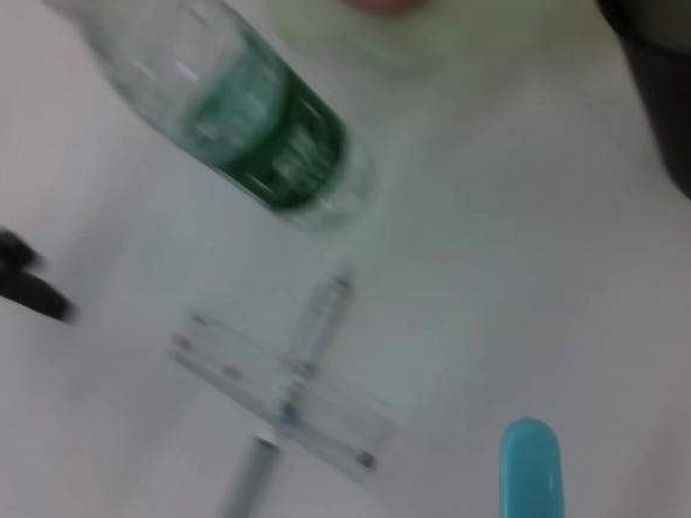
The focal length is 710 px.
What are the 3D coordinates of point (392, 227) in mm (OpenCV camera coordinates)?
(23, -15, 352)

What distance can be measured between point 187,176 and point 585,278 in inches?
10.10

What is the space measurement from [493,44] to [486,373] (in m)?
0.166

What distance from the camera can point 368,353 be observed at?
334 millimetres

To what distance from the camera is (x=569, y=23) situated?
0.339 meters

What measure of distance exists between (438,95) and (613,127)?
9.2cm

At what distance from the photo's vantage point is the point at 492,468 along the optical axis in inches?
11.19

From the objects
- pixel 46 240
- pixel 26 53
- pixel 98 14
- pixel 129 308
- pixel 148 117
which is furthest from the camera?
pixel 26 53

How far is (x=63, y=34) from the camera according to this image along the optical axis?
1.923 feet

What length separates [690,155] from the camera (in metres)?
0.247

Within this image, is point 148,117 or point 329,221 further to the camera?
point 329,221

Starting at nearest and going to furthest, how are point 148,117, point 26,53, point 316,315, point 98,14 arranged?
point 98,14
point 148,117
point 316,315
point 26,53

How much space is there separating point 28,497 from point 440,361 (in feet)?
0.880

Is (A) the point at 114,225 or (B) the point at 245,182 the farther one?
(A) the point at 114,225

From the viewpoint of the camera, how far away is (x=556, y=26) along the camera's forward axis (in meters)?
0.342

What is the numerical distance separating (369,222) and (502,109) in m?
0.084

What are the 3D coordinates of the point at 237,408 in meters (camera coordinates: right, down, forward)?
(-0.055, 0.076, 0.364)

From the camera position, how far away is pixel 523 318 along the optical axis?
29.9 cm

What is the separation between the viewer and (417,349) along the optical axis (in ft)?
1.053

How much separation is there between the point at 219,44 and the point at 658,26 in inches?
6.16

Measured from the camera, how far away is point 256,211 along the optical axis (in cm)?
40.5

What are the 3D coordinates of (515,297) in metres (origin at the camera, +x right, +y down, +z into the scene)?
(0.072, 0.016, 0.305)
